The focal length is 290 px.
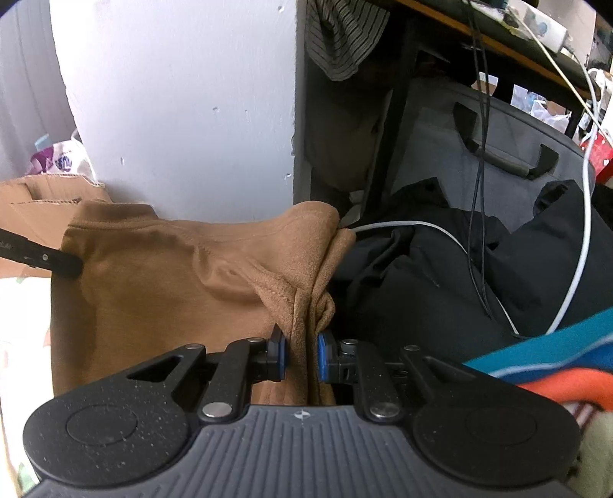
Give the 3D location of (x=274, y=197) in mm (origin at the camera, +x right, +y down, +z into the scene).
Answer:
(-33, -64, 289)

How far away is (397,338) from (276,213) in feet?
0.588

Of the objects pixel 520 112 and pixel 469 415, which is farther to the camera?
pixel 520 112

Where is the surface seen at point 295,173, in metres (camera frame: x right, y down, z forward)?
(-0.011, -0.084, 0.270)

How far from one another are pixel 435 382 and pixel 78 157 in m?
0.445

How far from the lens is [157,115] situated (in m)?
0.202

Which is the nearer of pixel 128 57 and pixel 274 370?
pixel 274 370

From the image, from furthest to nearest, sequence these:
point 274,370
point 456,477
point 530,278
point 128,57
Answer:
point 530,278 > point 128,57 > point 274,370 > point 456,477

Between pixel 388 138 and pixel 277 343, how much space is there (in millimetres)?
354

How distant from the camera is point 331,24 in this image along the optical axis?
28.1 cm

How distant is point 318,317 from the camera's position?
0.125 meters

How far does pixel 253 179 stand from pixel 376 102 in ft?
0.994

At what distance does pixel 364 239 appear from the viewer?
1.223ft

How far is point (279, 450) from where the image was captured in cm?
4.4

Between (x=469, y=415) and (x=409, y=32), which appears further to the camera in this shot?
(x=409, y=32)

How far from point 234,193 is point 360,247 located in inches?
6.31

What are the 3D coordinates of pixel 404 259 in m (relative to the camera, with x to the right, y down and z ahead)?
(0.112, 0.000, 0.313)

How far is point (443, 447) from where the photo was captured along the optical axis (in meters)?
0.041

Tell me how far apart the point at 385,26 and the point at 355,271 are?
0.337 m

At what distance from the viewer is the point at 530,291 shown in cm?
21.6

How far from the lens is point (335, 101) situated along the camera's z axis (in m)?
0.444

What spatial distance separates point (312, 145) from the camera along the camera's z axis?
1.662 ft

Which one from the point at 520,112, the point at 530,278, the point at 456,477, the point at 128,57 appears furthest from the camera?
the point at 520,112
